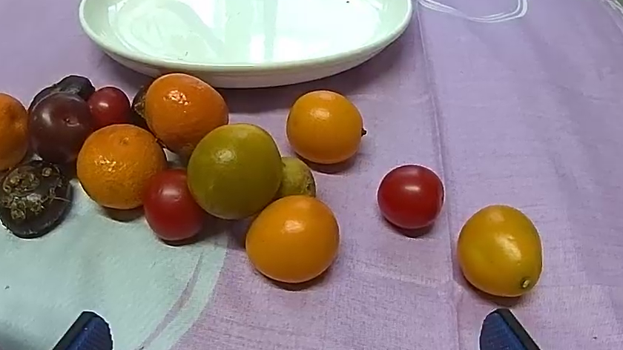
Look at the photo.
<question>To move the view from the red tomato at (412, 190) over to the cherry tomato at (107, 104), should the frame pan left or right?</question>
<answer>left</answer>
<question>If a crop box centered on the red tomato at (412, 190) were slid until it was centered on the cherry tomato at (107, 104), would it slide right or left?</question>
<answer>left</answer>
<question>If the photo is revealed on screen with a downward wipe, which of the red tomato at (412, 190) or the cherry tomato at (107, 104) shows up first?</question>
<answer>the cherry tomato</answer>
